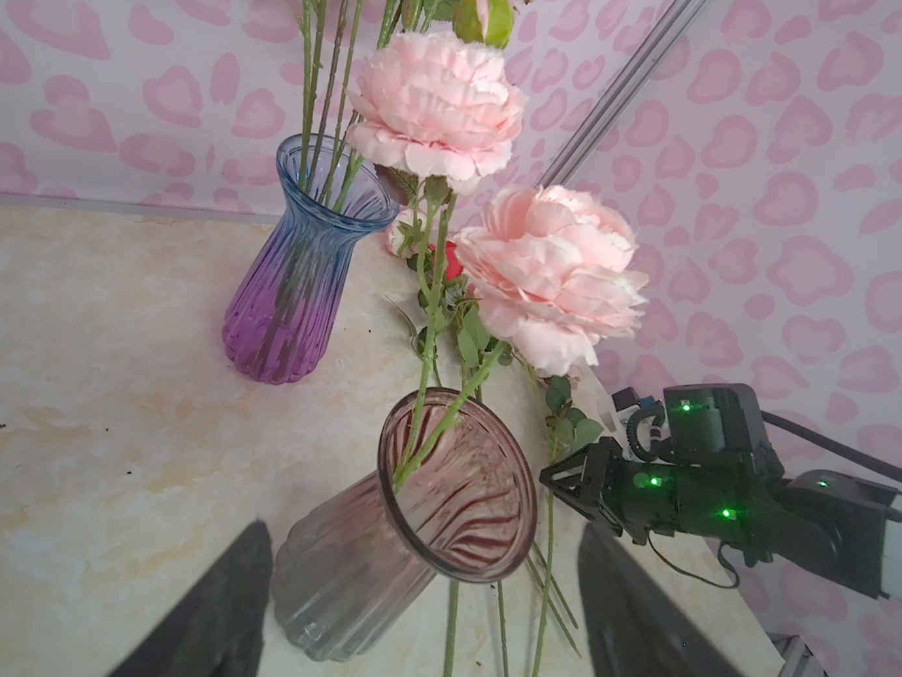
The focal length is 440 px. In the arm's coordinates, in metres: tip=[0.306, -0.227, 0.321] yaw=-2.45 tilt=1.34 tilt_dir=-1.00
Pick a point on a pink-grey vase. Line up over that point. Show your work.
Pink-grey vase: pixel (366, 551)
Going straight down, the gripper lands: below the image
Error right in the image ≈ 0.056 m
Error up in the image ≈ 0.064 m
Image right, in the arm's axes = (cos(yaw), sin(yaw)) = (cos(-2.45), sin(-2.45)) = (-0.770, -0.638)
Image up, in the arm's axes = (-sin(yaw), cos(yaw)) = (0.638, -0.770)
Move = error right · image right + error up · image up = 0.056 · (-0.770, -0.638) + 0.064 · (0.638, -0.770) = (-0.002, -0.085) m
Target = tip + move = (0.306, -0.227) + (-0.002, -0.085) = (0.304, -0.312) m
Length of the move = √((-0.002)² + (-0.085)²) = 0.085 m
Lined up before moving (within 0.02 m)? 0.085 ≥ 0.02, so no
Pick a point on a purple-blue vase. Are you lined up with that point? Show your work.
Purple-blue vase: pixel (278, 319)
Going straight down, the gripper lands: below the image
Error right in the image ≈ -0.026 m
Error up in the image ≈ 0.254 m
Image right, in the arm's axes = (cos(yaw), sin(yaw)) = (cos(-2.45), sin(-2.45)) = (-0.770, -0.638)
Image up, in the arm's axes = (-sin(yaw), cos(yaw)) = (0.638, -0.770)
Move = error right · image right + error up · image up = -0.026 · (-0.770, -0.638) + 0.254 · (0.638, -0.770) = (0.182, -0.179) m
Target = tip + move = (0.306, -0.227) + (0.182, -0.179) = (0.488, -0.406) m
Length of the move = √(0.182² + (-0.179)²) = 0.255 m
Lined up (within 0.02 m)? 0.255 ≥ 0.02, so no
